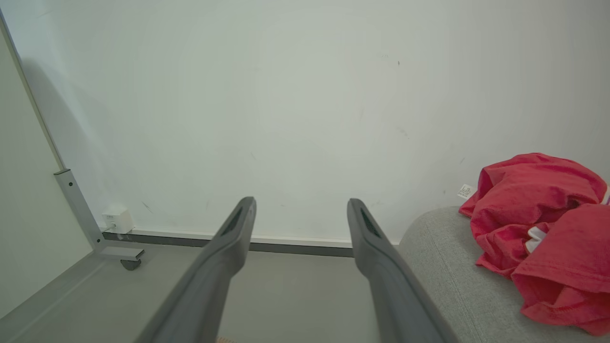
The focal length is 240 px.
**Going by depth from the camera, is the seat at pixel <448, 267> the nearer one relative to the surface at <392, 190>?**
Yes

**the depth at the surface at <167, 251>? Answer in a sentence.**
The camera sees the surface at <167, 251> at a depth of 0.923 m.

**how far away is the surface at <331, 12> from the camera in this shot
Answer in a sentence.**
Seen from the camera, the surface at <331, 12> lies at a depth of 0.522 m.

**I'd like to know which is nearer the camera: the surface at <499, 292> or the surface at <430, 156>. Answer in a sentence.**
Between the surface at <430, 156> and the surface at <499, 292>, the nearer to the camera turns out to be the surface at <499, 292>.

**How far is the seat at pixel <448, 267> to the surface at <167, 251>? Answer in a sentence.**
Measured point to point, the seat at pixel <448, 267> and the surface at <167, 251> are 0.971 m apart.

**Give the 3D distance separating the surface at <430, 156> and the surface at <331, 12>. Answer in a sentence.**
Taking depth into account, the surface at <430, 156> and the surface at <331, 12> are 0.435 m apart.

